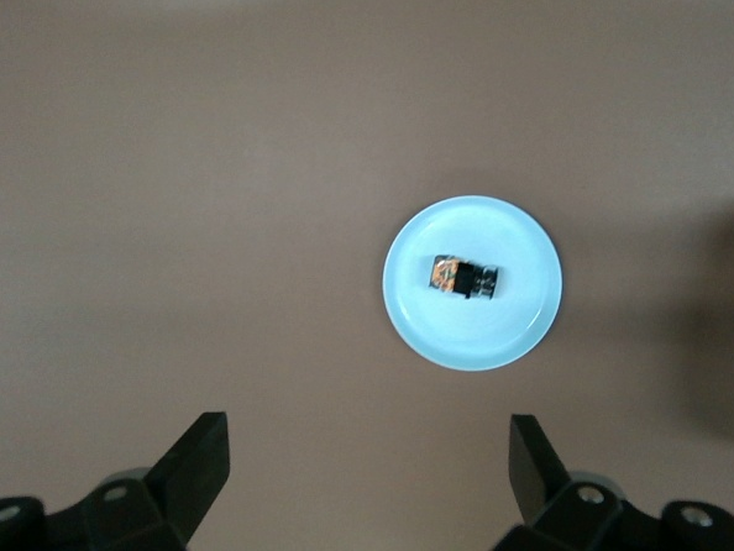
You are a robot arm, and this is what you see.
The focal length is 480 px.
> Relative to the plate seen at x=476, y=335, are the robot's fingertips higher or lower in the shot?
lower
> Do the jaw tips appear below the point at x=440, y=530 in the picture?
no
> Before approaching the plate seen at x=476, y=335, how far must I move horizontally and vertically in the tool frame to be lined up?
right by 9.4 centimeters, then down by 5.2 centimeters
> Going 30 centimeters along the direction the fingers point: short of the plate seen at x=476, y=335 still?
yes
